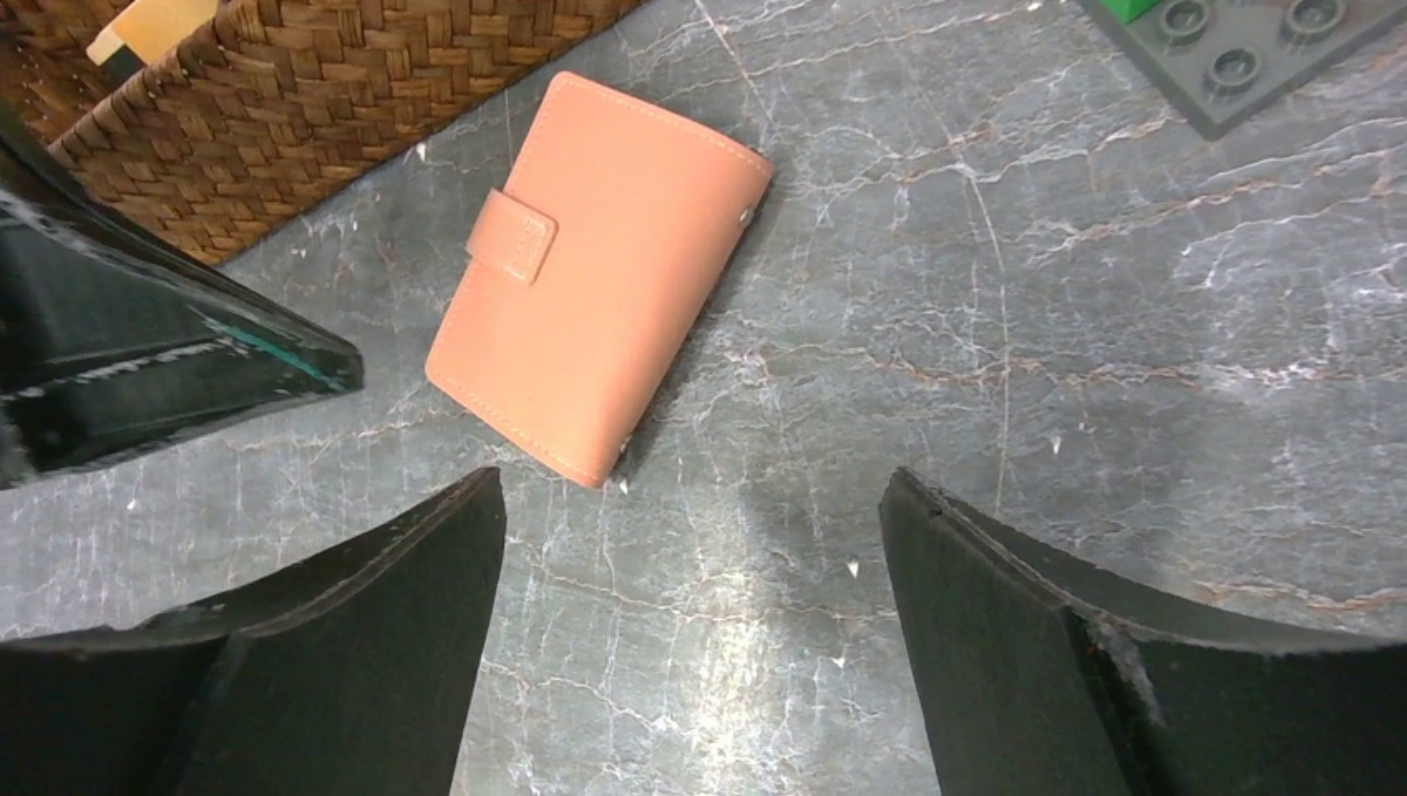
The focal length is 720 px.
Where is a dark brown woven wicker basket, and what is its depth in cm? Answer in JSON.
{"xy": [306, 87], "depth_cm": 23.3}
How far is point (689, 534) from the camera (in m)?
0.205
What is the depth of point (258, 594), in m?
0.083
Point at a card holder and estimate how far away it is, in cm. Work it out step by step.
Position in the image: (613, 223)
Edges: (496, 430), (672, 113)
Size in the image = sqrt((672 - 496)^2 + (430 - 113)^2) = 363 px
Actual size: about 10.5 cm
Distance = focal length * actual size / size in the image = 720 * 10.5 / 363 = 20.8 cm
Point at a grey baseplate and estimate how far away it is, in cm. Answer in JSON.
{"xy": [1228, 53], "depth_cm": 15.3}
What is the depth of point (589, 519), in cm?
22.0
